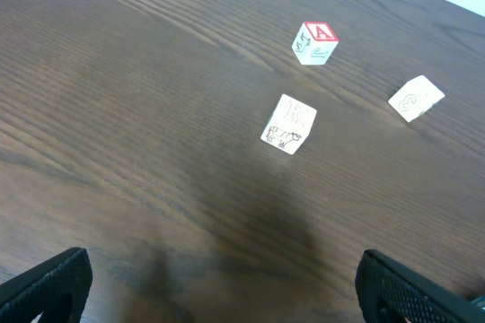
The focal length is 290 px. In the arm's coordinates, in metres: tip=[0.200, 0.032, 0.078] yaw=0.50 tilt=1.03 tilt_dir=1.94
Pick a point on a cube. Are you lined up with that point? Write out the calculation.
Cube: at (419, 94)
Spot straight below the gripper: (184, 298)
Gap right in the picture ≈ 0.210 m
Gap up in the picture ≈ 0.184 m
Picture right, in the arm's axes = (cos(yaw), sin(yaw)) = (cos(0.50), sin(0.50)) = (0.878, 0.479)
Picture up, in the arm's axes = (-sin(yaw), cos(yaw)) = (-0.479, 0.878)
Move = gap right × picture right + gap up × picture up = 0.210 × (0.878, 0.479) + 0.184 × (-0.479, 0.878) = (0.096, 0.262) m
New position = tip + move = (0.200, 0.032) + (0.096, 0.262) = (0.296, 0.294) m
Length of the move = √(0.096² + 0.262²) = 0.279 m
Lined up (within 0.02 m)? 0.279 ≥ 0.02, so no
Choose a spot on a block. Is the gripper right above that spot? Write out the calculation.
Block: at (287, 129)
Spot straight below the gripper: (184, 298)
Gap right in the picture ≈ 0.066 m
Gap up in the picture ≈ 0.116 m
Picture right, in the arm's axes = (cos(yaw), sin(yaw)) = (cos(0.50), sin(0.50)) = (0.878, 0.479)
Picture up, in the arm's axes = (-sin(yaw), cos(yaw)) = (-0.479, 0.878)
Move = gap right × picture right + gap up × picture up = 0.066 × (0.878, 0.479) + 0.116 × (-0.479, 0.878) = (0.002, 0.133) m
New position = tip + move = (0.200, 0.032) + (0.002, 0.133) = (0.202, 0.165) m
Length of the move = √(0.002² + 0.133²) = 0.133 m
Lined up (within 0.02 m)? 0.133 ≥ 0.02, so no
